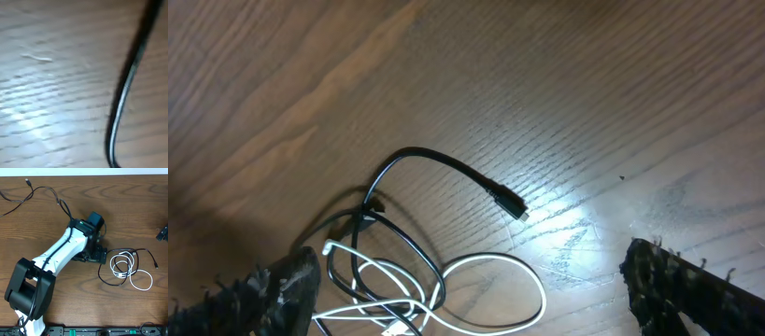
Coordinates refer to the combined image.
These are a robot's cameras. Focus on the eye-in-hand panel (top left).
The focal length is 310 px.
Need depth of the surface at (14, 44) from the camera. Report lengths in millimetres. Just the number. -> 127
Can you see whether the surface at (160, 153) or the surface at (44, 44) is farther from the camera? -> surface at (160, 153)
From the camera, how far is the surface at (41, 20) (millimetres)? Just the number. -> 125
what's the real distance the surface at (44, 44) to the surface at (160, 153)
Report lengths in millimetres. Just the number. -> 89
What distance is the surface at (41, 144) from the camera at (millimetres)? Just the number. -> 152
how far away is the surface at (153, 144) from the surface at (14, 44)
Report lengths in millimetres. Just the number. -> 90
